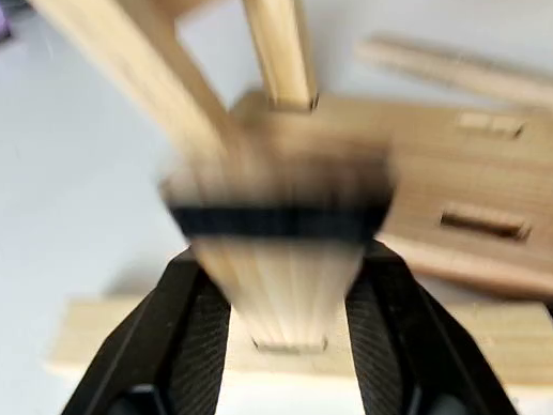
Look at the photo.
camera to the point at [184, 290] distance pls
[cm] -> Close to 6.5 centimeters.
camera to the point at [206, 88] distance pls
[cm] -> Close to 15.0 centimeters.
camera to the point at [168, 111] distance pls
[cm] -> Close to 14.6 centimeters.
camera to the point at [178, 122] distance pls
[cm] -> Close to 15.0 centimeters.
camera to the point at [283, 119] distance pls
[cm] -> Close to 23.5 centimeters.
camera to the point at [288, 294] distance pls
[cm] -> Close to 7.2 centimeters.
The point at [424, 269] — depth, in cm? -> Depth: 15.7 centimeters.
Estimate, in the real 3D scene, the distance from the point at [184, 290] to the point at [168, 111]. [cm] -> Estimated: 10.5 centimeters.
